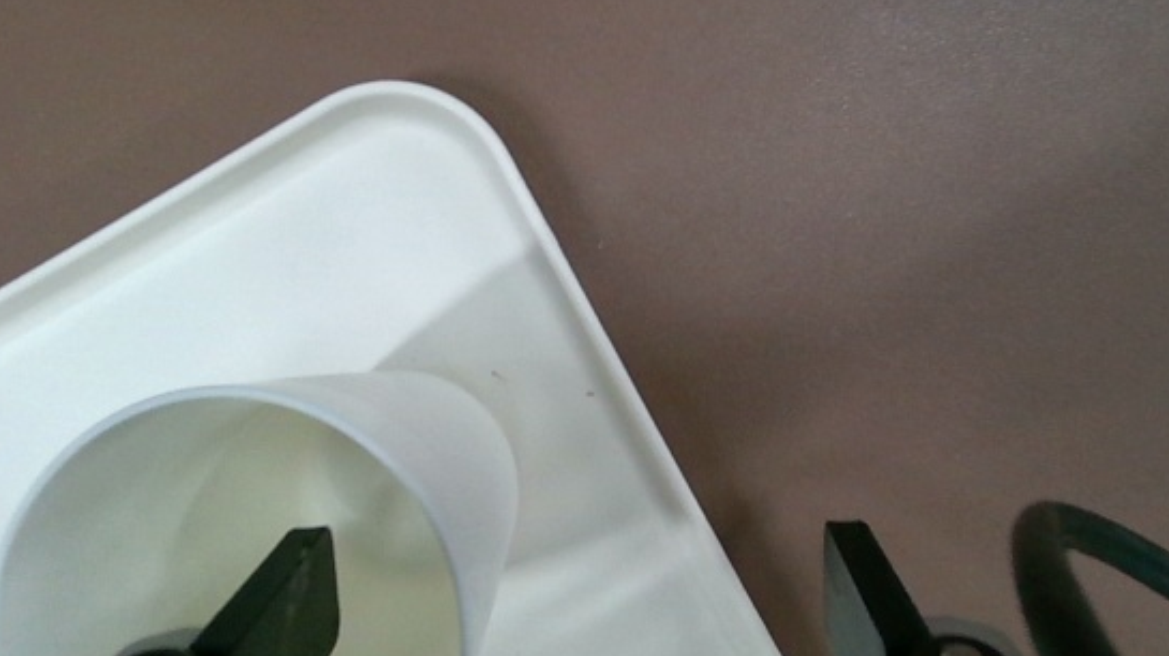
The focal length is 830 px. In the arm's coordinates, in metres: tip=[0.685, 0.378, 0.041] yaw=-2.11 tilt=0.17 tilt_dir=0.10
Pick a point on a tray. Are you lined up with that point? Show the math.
Tray: pixel (367, 236)
Going straight down, the gripper lands at: (606, 480)
Gap right in the picture ≈ -0.059 m
Gap up in the picture ≈ 0.061 m
Picture right, in the arm's axes = (cos(yaw), sin(yaw)) = (cos(-2.11), sin(-2.11)) = (-0.513, -0.858)
Picture up, in the arm's axes = (-sin(yaw), cos(yaw)) = (0.858, -0.513)
Move = gap right × picture right + gap up × picture up = -0.059 × (-0.513, -0.858) + 0.061 × (0.858, -0.513) = (0.083, 0.019) m
Goal = tip + move = (0.685, 0.378) + (0.083, 0.019) = (0.768, 0.397) m
Length of the move = √(0.083² + 0.019²) = 0.085 m
Lined up (within 0.02 m)? 0.085 ≥ 0.02, so no
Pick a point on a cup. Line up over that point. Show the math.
Cup: pixel (168, 500)
Going straight down, the gripper lands at: (606, 480)
Gap right in the picture ≈ -0.084 m
Gap up in the picture ≈ 0.007 m (measured in the arm's xy plane; from this camera angle, the point appears below the landing spot)
Picture right, in the arm's axes = (cos(yaw), sin(yaw)) = (cos(-2.11), sin(-2.11)) = (-0.513, -0.858)
Picture up, in the arm's axes = (-sin(yaw), cos(yaw)) = (0.858, -0.513)
Move = gap right × picture right + gap up × picture up = -0.084 × (-0.513, -0.858) + 0.007 × (0.858, -0.513) = (0.049, 0.068) m
Goal = tip + move = (0.685, 0.378) + (0.049, 0.068) = (0.734, 0.446) m
Length of the move = √(0.049² + 0.068²) = 0.084 m
Already lined up (within 0.02 m)? 0.084 ≥ 0.02, so no
